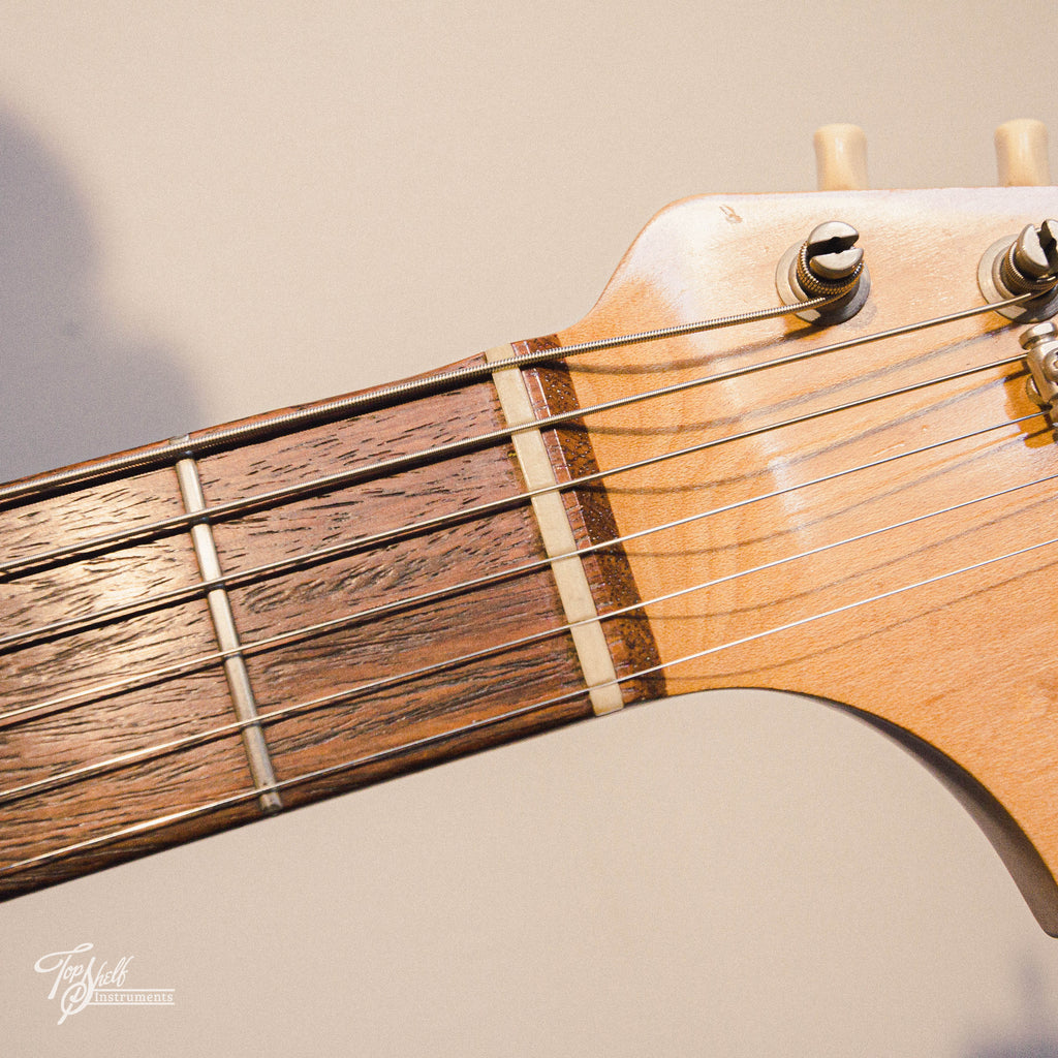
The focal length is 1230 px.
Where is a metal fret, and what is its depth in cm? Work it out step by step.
Position in the image: (229, 641)
Opposite edges: (182, 459), (271, 811)
Span in pixels = sqrt((271 - 182)^2 + (811 - 459)^2) = 363 px
Real span: about 4.2 cm
Distance from the camera = focal length * real span / span in pixels = 1230 * 4.2 / 363 = 14.2 cm
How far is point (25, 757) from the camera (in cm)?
14.0
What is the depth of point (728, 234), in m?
0.15
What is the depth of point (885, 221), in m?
0.16
